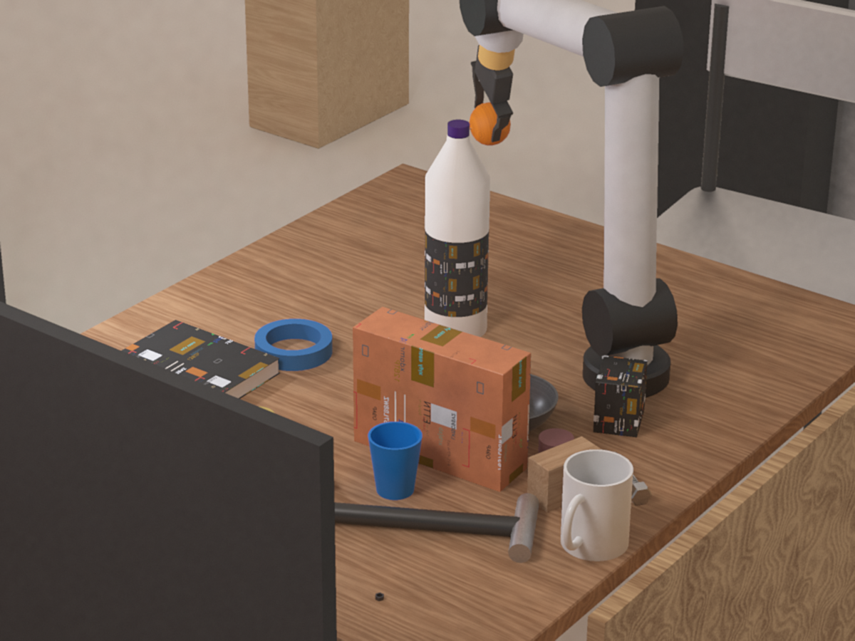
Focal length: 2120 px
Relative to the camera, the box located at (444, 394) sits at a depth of 2.60 m.
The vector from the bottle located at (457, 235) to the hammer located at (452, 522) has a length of 0.50 m.
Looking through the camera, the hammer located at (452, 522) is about 2.52 m away.
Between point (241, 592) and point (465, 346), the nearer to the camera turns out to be point (241, 592).
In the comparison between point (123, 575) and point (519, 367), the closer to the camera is point (123, 575).
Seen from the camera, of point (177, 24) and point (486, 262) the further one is point (177, 24).
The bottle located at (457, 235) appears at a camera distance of 2.88 m.
